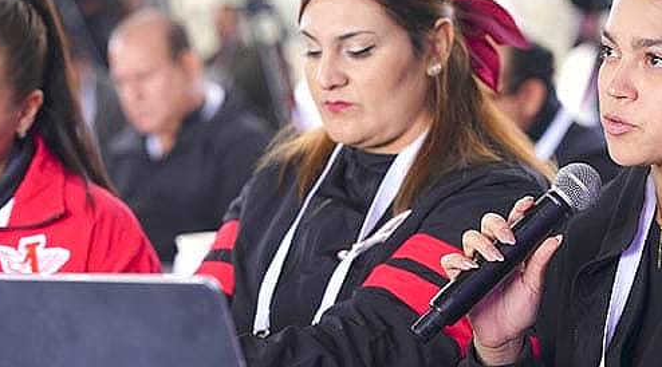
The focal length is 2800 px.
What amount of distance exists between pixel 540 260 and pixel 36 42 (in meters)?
1.47

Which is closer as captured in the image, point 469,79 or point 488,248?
point 488,248

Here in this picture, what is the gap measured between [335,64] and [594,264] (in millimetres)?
780

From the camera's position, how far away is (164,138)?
391 inches

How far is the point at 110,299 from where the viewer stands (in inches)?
93.0

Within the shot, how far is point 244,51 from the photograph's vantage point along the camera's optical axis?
14286 millimetres

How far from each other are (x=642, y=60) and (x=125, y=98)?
21.7 feet

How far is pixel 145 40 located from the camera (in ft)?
32.6

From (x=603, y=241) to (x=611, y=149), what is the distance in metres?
0.23

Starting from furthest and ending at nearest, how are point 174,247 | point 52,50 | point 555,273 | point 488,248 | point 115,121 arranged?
point 115,121 > point 174,247 > point 52,50 > point 555,273 > point 488,248

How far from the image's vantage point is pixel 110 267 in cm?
465

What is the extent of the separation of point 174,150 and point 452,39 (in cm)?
533

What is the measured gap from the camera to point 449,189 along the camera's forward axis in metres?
4.17

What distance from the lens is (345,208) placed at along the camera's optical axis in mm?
4407

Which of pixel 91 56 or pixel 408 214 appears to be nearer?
pixel 408 214

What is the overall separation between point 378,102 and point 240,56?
9.97 m

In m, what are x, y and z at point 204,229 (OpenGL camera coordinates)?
(-0.43, -0.16, -9.41)

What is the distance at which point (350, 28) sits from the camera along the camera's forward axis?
4370mm

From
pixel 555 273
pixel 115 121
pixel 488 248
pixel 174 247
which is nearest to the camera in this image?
pixel 488 248

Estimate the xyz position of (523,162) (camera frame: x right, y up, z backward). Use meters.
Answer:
(0.30, 0.03, -4.39)

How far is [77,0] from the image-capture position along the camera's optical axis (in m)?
13.4

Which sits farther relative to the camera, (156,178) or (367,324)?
(156,178)

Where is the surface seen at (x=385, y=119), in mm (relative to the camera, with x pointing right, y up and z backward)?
(85, 100, -4387)
